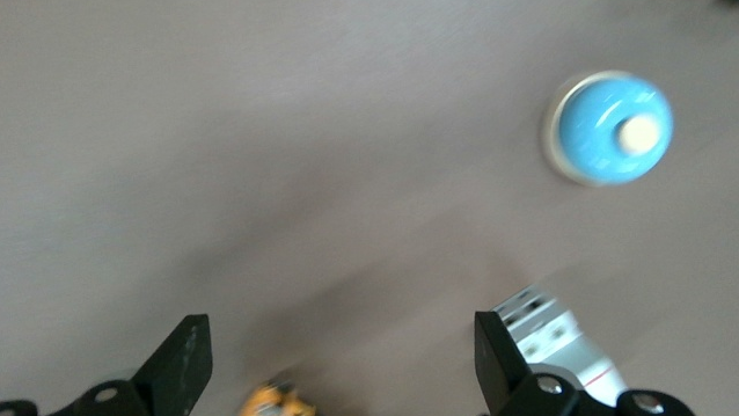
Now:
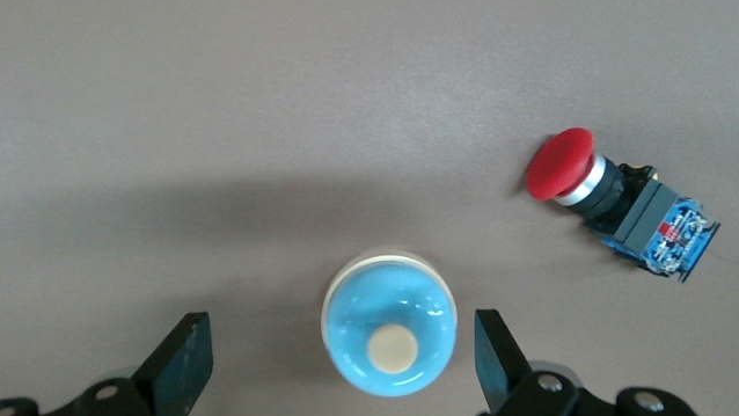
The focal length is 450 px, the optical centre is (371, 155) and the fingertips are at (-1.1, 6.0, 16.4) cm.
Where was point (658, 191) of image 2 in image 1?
out of view
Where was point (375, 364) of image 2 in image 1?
[636, 149]
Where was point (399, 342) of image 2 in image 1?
[640, 129]
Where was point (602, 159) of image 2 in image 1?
out of view
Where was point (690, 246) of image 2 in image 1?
out of view
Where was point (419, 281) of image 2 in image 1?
[622, 84]
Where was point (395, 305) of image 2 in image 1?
[620, 108]
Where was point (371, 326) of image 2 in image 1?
[611, 130]
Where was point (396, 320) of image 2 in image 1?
[629, 116]
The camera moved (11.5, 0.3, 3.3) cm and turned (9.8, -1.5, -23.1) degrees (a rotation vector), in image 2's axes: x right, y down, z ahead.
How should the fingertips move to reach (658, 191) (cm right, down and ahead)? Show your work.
Same point in image 1: out of view, so can't triangulate
Depth ≈ 19.6 cm
Right of the camera = (x - centre x) * depth / focal length = (658 - 371) * 19.6 / 450 = 12.5 cm
Down from the camera = (y - centre y) * depth / focal length = (191 - 155) * 19.6 / 450 = 1.6 cm
Offset = (right, down, depth) - fingertips = (12.5, 1.6, 19.6) - (-1.1, 6.0, 16.4) = (13.6, -4.4, 3.2) cm
If I closed now, would that point be between the fingertips? no
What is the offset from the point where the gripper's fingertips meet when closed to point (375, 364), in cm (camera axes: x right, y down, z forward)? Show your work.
Same point in image 1: (636, 149)
Lens distortion: small
Corrected for the turn = (636, 149) rotated by (-9.8, 1.5, 23.1) degrees = (625, 338)
Parallax in x = 625 - 375 = 250 px
Pixels from centre = 625 - 371 = 254 px
Depth = (focal length * move right - pixels from centre * move ahead) / parallax = (450 * 11.5 - 254 * 3.3) / 250 = (5175 - 838.2) / 250 = 4336.8 / 250 = 17.3 cm
Right of the camera = (x - centre x) * depth / focal length = (375 - 371) * 17.3 / 450 = 0.2 cm
Down from the camera = (y - centre y) * depth / focal length = (364 - 155) * 17.3 / 450 = 8.0 cm
Offset = (right, down, depth) - fingertips = (0.2, 8.0, 17.3) - (-1.1, 6.0, 16.4) = (1.3, 2.0, 0.9) cm
If I closed now, would that point be between the fingertips? no
